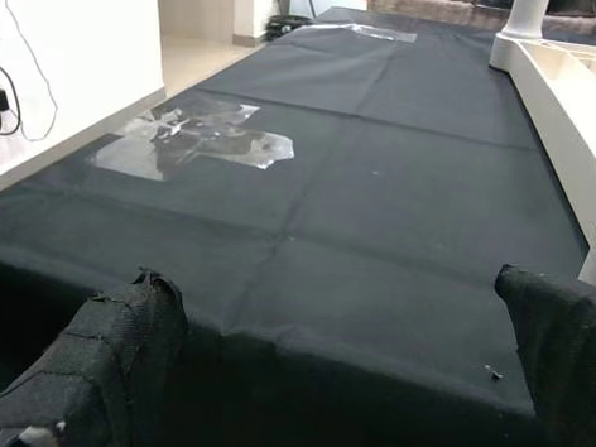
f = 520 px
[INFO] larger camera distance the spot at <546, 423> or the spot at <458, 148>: The spot at <458, 148>
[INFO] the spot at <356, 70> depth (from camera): 54.5 centimetres
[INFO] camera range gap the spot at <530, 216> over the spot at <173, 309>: 20.2 centimetres
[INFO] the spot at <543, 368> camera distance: 8.6 centimetres
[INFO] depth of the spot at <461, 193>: 31.7 centimetres
